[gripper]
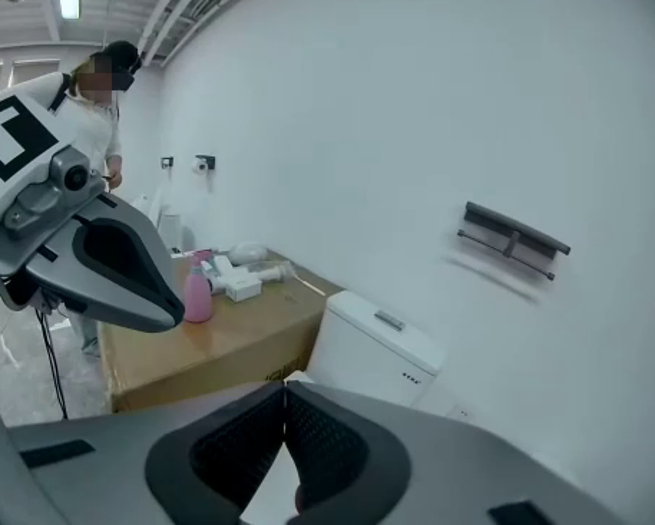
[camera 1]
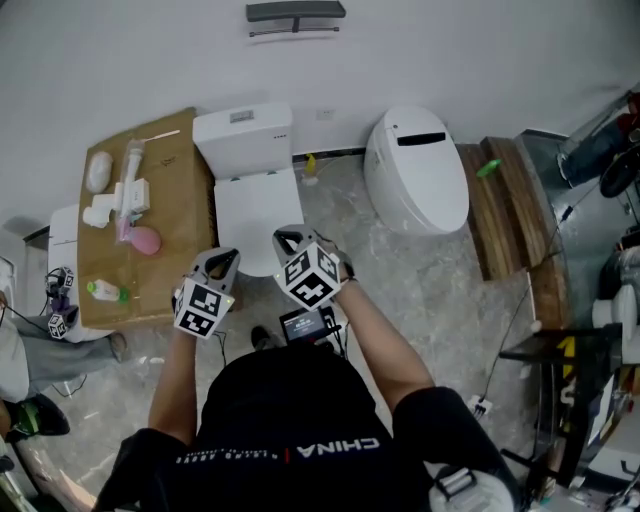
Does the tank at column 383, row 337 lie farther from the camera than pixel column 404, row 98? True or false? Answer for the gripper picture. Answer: False.
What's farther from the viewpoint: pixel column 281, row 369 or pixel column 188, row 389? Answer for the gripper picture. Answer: pixel column 281, row 369
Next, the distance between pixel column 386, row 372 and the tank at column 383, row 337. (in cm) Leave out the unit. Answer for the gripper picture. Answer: 10.0
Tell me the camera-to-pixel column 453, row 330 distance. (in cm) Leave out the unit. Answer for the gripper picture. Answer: 67.4
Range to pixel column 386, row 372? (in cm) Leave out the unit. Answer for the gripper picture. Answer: 54.6
